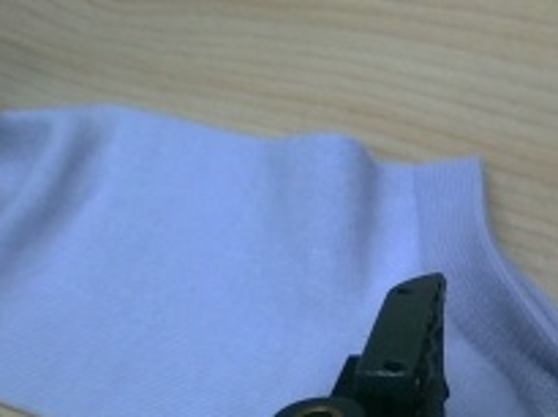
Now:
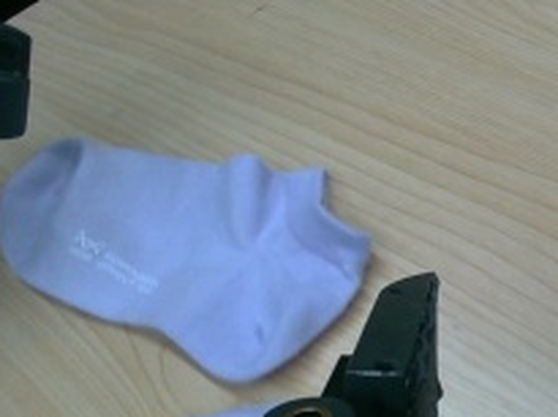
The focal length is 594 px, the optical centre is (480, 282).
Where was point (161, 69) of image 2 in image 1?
out of view
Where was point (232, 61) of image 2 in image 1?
out of view
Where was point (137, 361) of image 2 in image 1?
out of view
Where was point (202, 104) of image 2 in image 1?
out of view
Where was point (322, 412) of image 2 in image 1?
on the gripper
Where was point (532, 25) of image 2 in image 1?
out of view
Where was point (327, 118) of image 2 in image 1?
out of view
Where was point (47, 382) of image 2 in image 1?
out of view
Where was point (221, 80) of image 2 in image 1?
out of view
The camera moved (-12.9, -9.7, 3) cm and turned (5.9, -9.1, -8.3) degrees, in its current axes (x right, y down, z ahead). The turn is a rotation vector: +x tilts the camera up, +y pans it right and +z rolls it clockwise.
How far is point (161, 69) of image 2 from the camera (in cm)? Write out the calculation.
Match in image 1: out of view, so can't triangulate
Depth by eye ~ 32.0 cm
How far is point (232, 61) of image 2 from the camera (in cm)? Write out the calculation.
Match in image 1: out of view, so can't triangulate
Depth by eye ~ 31.3 cm
